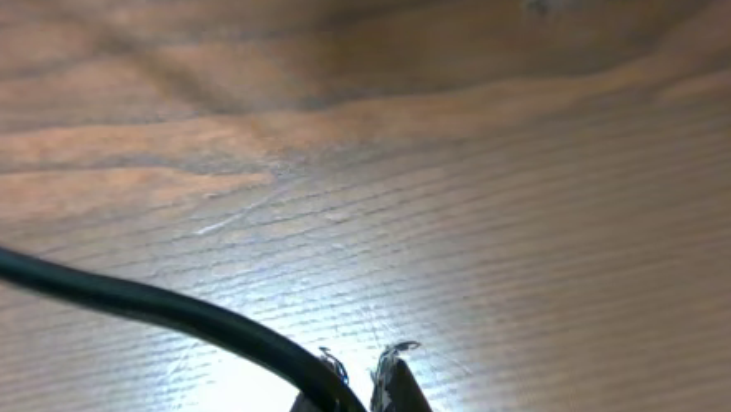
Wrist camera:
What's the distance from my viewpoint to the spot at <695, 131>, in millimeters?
191
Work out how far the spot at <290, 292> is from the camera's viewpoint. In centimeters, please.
19.3
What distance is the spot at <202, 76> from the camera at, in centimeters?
18.2
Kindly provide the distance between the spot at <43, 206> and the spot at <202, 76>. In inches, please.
2.9
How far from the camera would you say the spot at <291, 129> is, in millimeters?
186
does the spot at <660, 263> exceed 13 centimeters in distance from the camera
Yes
